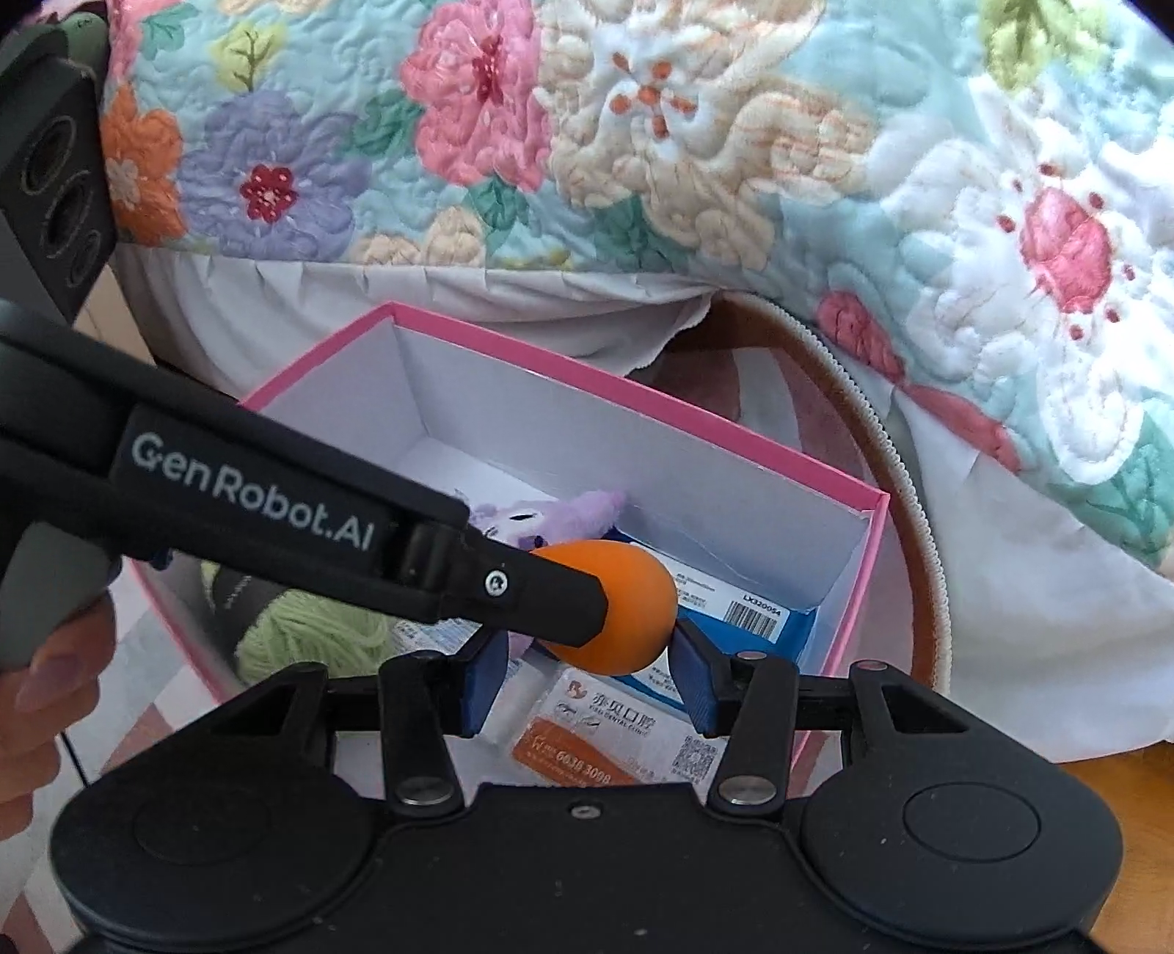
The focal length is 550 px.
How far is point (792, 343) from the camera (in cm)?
22.7
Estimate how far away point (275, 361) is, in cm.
37.0
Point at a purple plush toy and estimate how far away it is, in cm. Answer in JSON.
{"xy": [527, 525], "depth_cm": 26.2}
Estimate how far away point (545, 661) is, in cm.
24.2
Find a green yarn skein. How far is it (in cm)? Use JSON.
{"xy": [299, 627], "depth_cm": 20.1}
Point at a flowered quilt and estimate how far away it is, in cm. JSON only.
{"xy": [947, 183], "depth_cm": 11.6}
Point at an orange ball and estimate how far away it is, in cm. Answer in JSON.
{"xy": [642, 591], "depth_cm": 13.3}
